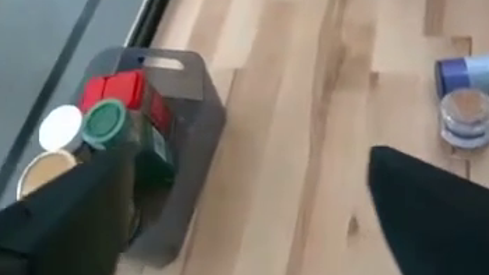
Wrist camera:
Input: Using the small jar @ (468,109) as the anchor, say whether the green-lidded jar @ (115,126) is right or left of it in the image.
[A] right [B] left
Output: [B]
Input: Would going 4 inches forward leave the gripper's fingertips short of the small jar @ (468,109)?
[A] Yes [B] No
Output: [A]
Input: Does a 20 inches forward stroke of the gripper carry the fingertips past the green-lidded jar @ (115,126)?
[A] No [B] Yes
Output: [B]
